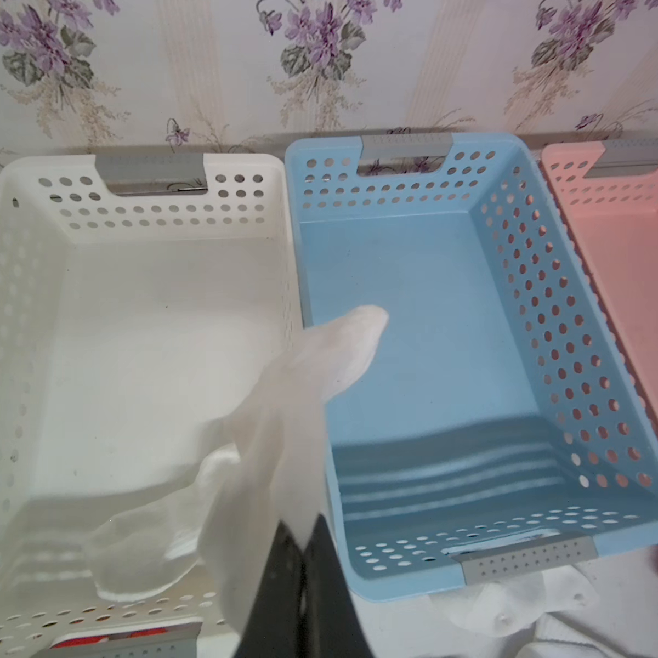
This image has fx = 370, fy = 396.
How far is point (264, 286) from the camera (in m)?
0.339
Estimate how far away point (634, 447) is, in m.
0.240
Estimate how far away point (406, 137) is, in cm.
30.9
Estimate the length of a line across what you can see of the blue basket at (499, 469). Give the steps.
True size ≈ 29.6 cm
Edges: (426, 134), (520, 572)
Size in the image = sqrt((520 - 426)^2 + (572 - 134)^2) = 448 px
